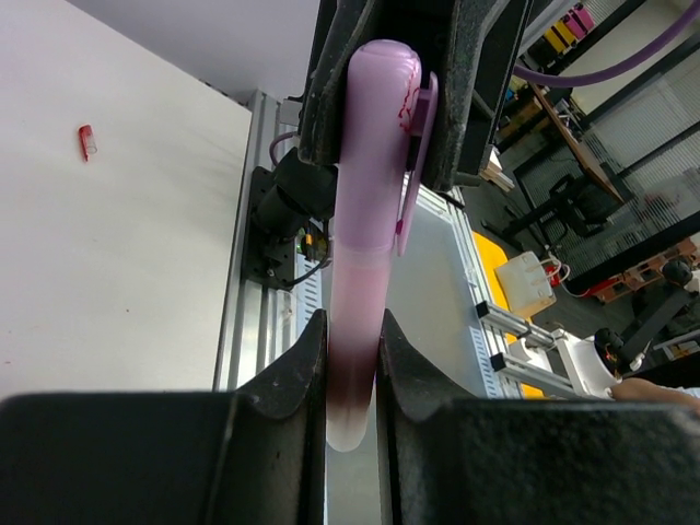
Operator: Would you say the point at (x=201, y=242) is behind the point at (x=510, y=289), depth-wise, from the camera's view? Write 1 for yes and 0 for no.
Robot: 0
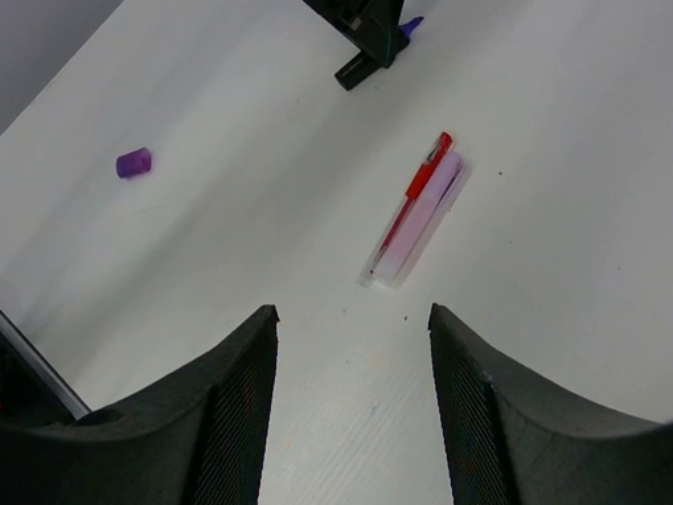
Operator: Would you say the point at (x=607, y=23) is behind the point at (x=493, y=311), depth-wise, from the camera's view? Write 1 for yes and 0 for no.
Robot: 1
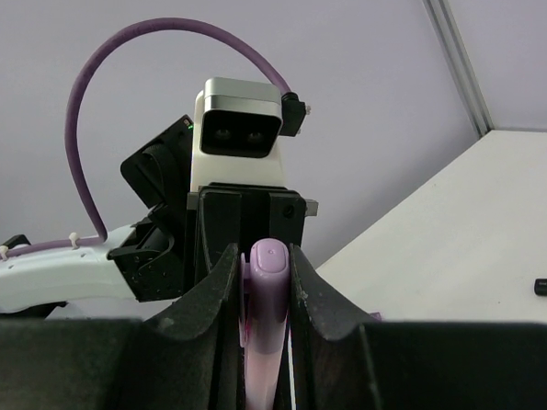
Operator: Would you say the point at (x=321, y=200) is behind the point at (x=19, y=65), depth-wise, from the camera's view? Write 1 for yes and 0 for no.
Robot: 1
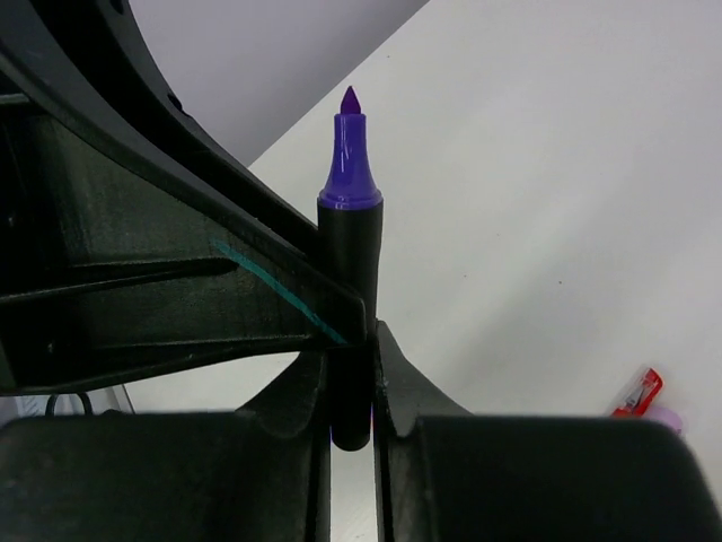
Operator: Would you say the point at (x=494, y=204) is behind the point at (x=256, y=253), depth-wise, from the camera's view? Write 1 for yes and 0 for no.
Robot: 1
